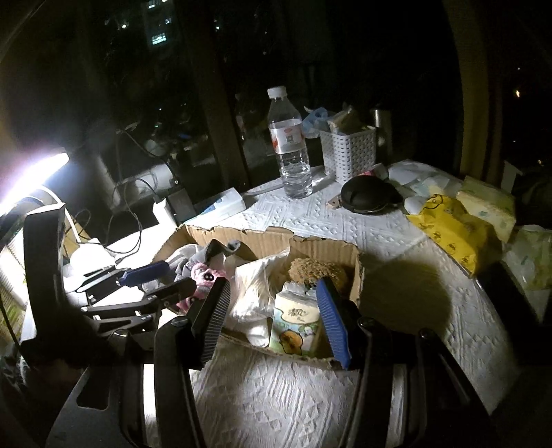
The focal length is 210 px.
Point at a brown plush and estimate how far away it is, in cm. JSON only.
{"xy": [305, 271], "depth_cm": 22.0}
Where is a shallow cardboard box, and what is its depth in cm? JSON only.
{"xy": [257, 244], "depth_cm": 27.6}
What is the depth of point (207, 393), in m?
0.173
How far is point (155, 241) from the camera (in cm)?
41.4
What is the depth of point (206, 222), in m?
0.415
